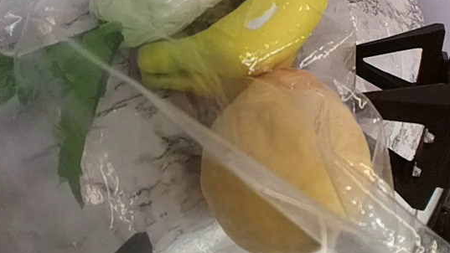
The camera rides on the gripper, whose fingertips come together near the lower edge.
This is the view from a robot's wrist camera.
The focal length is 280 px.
the banana at 261,37 ahead of fingertips along the tool axis:
4.7 centimeters
the banana at 261,37 horizontal offset from tool tip:
Right: 0.7 centimeters
the banana at 261,37 up/down from approach axis (gripper frame):
Up: 6.5 centimeters
